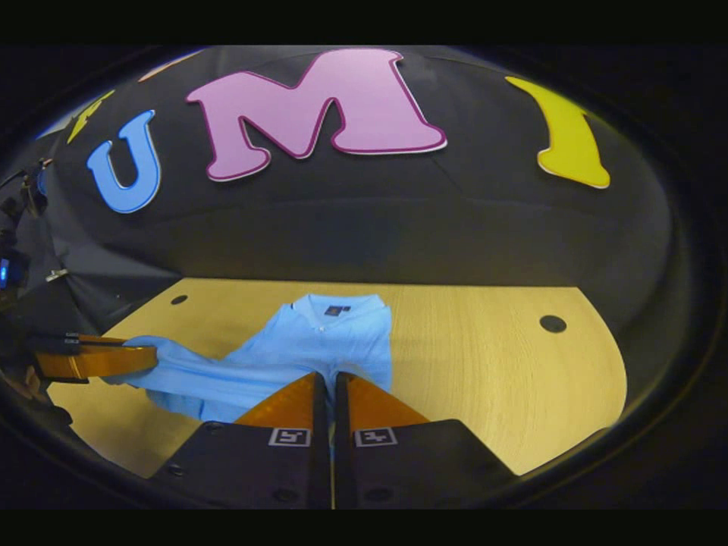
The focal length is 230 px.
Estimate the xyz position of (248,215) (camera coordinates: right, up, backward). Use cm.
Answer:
(-21.0, 12.7, -37.7)

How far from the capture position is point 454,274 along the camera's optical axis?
45.6cm

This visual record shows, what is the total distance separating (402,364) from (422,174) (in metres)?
0.319

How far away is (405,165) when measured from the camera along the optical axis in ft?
0.965

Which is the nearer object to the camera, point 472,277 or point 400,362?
point 400,362

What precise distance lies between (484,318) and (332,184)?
381mm

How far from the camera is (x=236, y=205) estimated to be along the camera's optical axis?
1.157 feet

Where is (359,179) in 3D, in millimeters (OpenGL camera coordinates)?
(-1, 162, -322)

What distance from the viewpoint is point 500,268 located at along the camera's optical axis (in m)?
0.419

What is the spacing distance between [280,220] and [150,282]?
0.607 meters

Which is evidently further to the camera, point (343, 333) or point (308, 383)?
point (343, 333)

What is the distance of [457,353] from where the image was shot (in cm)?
31.9

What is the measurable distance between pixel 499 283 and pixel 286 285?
51.1 centimetres

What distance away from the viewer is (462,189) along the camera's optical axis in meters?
0.309

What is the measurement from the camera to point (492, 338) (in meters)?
0.336

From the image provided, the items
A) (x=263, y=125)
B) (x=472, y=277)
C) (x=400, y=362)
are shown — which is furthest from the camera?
(x=472, y=277)

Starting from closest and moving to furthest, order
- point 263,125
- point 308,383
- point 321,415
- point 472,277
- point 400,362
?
point 321,415 < point 308,383 < point 263,125 < point 400,362 < point 472,277

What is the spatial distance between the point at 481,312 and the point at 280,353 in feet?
1.244

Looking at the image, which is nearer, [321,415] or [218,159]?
[321,415]

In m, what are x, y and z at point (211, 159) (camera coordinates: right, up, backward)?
(-0.234, 0.223, -0.263)

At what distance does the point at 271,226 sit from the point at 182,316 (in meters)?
0.350

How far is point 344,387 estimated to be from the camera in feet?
0.373

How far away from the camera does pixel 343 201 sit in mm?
356
